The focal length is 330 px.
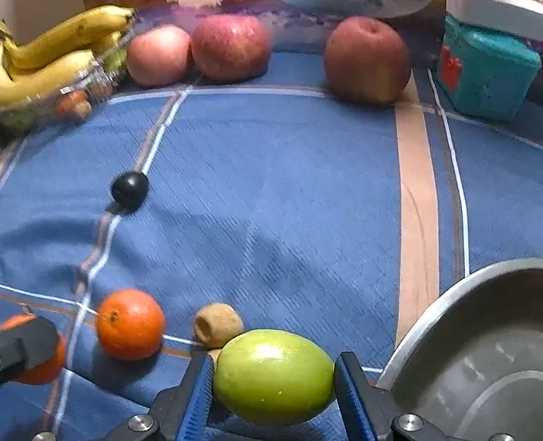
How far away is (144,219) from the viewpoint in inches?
8.80

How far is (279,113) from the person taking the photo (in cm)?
26.9

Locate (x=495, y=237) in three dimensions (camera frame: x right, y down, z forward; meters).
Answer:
(0.150, 0.006, 0.187)

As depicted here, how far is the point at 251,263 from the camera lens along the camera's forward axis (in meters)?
0.19

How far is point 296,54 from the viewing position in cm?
33.6

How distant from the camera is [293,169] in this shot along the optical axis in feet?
0.76

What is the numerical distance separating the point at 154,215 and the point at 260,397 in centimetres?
16.0

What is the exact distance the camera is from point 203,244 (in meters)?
0.21

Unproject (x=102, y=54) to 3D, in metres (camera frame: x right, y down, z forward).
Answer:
(-0.174, -0.183, 0.286)

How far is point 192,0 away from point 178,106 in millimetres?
142

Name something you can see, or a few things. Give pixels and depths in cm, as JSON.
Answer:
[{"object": "black ball", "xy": [129, 187], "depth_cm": 22.1}, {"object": "teal box", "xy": [485, 69], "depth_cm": 22.1}, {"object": "green fruit", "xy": [273, 376], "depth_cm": 10.5}, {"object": "steel bowl", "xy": [542, 293], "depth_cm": 14.8}]

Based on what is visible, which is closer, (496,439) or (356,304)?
(496,439)

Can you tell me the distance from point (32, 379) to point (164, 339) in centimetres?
8.2

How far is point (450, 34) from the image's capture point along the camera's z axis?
240 millimetres

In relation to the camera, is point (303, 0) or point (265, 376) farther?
point (303, 0)

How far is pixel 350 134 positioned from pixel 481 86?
0.14m

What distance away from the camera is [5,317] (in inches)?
7.46

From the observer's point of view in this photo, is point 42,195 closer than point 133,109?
Yes
